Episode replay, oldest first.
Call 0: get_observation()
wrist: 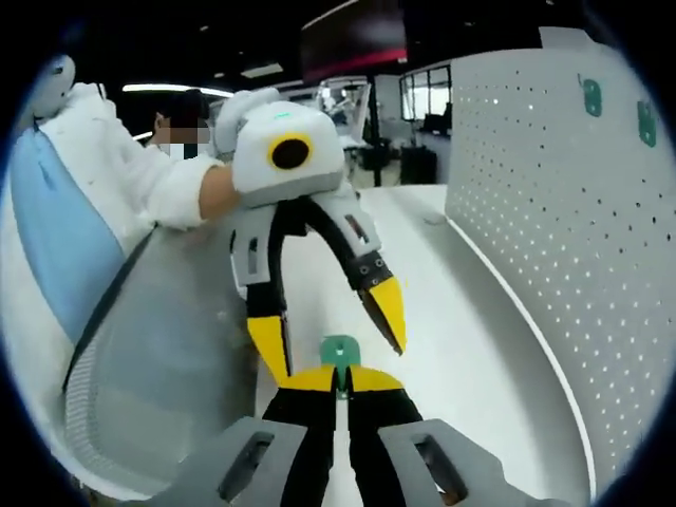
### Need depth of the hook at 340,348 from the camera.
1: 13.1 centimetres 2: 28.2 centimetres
1

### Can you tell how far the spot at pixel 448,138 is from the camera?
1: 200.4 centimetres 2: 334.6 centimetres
1

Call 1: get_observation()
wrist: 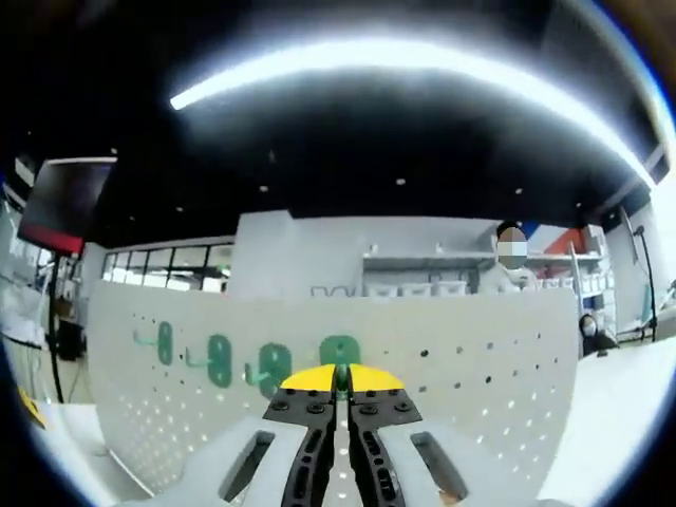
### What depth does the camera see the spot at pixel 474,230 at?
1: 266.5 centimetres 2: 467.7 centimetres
1

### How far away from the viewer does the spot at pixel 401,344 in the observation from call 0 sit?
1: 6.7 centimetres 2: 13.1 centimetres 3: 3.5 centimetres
2

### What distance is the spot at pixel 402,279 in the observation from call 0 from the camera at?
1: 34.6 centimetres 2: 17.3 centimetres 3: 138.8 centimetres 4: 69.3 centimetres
1

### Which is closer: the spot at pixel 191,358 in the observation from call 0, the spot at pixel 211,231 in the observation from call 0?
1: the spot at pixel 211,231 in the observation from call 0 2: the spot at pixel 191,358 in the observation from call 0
2

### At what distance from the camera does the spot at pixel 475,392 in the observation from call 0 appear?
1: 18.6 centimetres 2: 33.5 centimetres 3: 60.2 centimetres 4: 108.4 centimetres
1

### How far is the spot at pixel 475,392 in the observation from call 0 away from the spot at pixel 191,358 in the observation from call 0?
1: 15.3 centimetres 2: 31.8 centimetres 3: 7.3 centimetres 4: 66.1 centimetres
2

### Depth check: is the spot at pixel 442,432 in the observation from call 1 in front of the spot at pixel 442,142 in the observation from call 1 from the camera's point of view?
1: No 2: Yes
2

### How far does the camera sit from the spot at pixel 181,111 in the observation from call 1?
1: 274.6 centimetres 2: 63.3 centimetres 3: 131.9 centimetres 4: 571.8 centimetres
3

